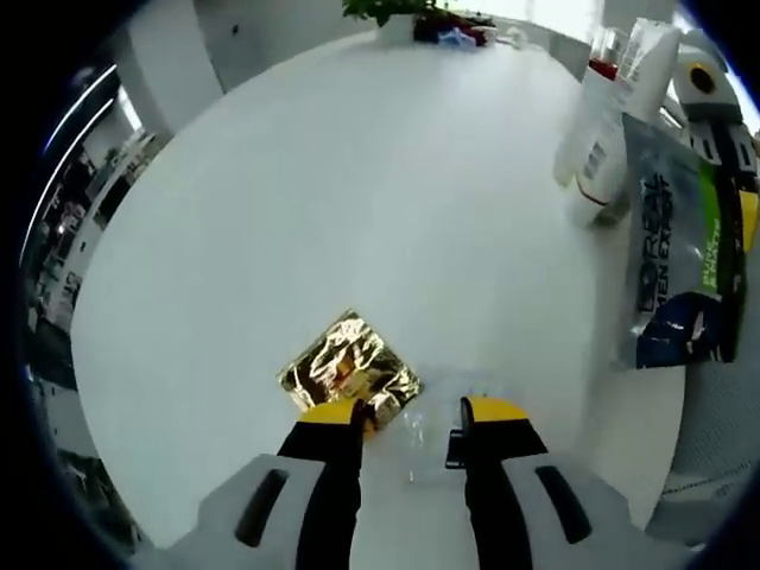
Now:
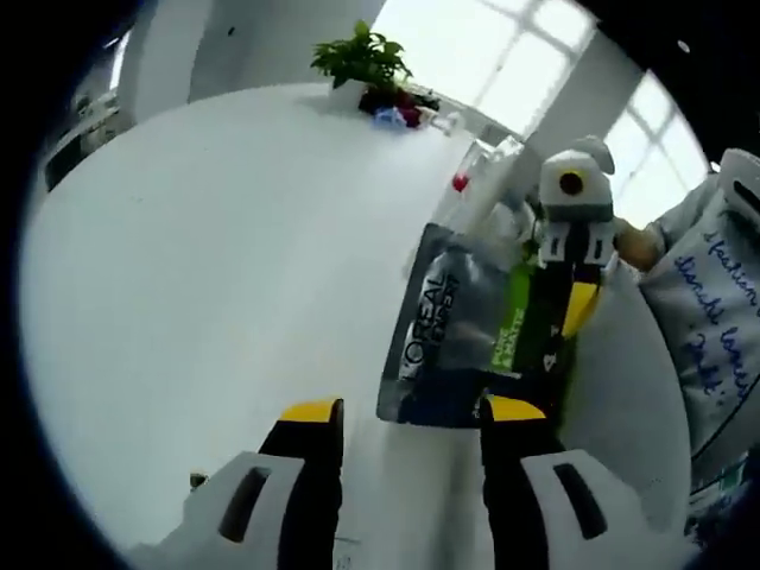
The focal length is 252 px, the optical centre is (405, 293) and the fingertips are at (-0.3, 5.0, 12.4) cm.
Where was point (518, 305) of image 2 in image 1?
[713, 214]
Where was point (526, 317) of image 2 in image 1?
[721, 228]
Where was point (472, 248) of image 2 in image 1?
[666, 143]
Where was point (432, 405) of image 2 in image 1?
[662, 341]
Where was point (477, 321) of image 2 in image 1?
[688, 233]
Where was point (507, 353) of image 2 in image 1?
[712, 271]
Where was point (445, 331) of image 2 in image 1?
[669, 247]
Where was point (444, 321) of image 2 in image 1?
[668, 234]
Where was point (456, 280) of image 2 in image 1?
[666, 183]
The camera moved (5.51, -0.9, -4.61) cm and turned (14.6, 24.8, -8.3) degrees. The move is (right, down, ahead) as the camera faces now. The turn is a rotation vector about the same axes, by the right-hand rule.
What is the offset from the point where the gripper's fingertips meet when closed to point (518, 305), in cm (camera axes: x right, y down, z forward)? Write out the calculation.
Same point in image 1: (713, 214)
Lens distortion: too large to triangulate
Depth ≈ 15.7 cm
Right of the camera ≈ 7.6 cm
Down from the camera ≈ 0.8 cm
Offset = (right, down, depth) - fingertips = (7.6, 0.8, 15.7) - (-0.3, 5.0, 12.4) = (7.9, -4.2, 3.3) cm
Between the fingers? no
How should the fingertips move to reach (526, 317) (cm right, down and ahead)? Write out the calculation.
Same point in image 1: (721, 228)
Lens distortion: too large to triangulate
Depth ≈ 15.7 cm
Right of the camera ≈ 8.3 cm
Down from the camera ≈ 1.7 cm
Offset = (right, down, depth) - fingertips = (8.3, 1.7, 15.7) - (-0.3, 5.0, 12.4) = (8.6, -3.3, 3.3) cm
Between the fingers? no
